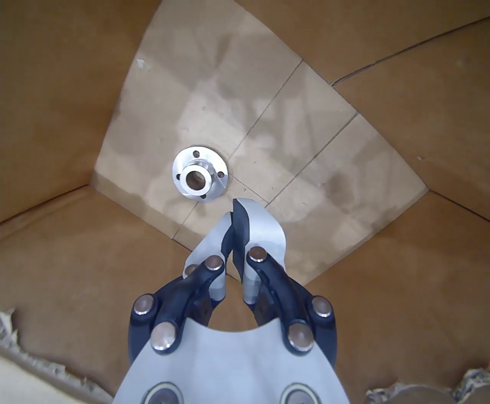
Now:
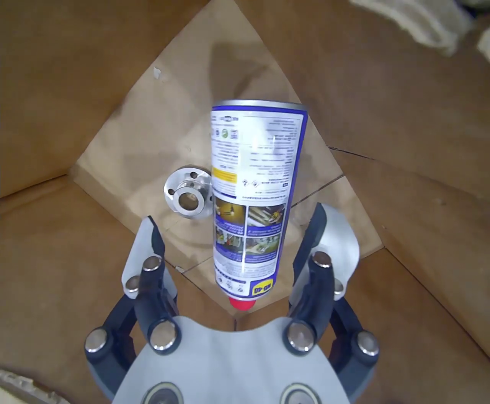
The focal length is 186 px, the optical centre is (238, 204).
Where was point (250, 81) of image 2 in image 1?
[230, 40]
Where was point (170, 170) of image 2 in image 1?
[174, 155]
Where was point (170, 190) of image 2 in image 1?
[178, 175]
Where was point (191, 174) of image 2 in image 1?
[194, 154]
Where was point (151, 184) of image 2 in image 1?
[161, 175]
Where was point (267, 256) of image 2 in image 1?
moved
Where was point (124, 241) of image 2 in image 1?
[149, 236]
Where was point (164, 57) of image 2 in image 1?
[144, 47]
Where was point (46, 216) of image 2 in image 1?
[73, 220]
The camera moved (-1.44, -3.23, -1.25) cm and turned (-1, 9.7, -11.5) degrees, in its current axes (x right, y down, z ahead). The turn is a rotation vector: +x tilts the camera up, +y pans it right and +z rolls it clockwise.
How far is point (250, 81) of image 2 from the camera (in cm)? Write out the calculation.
Same point in image 1: (230, 40)
Lens distortion: too large to triangulate
Depth by eye ≈ 15.1 cm
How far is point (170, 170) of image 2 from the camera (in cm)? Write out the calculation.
Same point in image 1: (174, 155)
Lens distortion: small
With the camera's turn undone = (174, 155) rotated by (1, -9.7, 11.5) degrees = (149, 132)
Parallax in y = 132 - 170 = -38 px
Pixels from centre = 132 - 204 = -72 px
Depth = (focal length * move down - pixels from centre * move ahead) / parallax = (186 * (-3.23) - (-72) * (-1.25)) / (-38) = (-600.78 - 90) / (-38) = -690.78 / (-38) = 18.2 cm
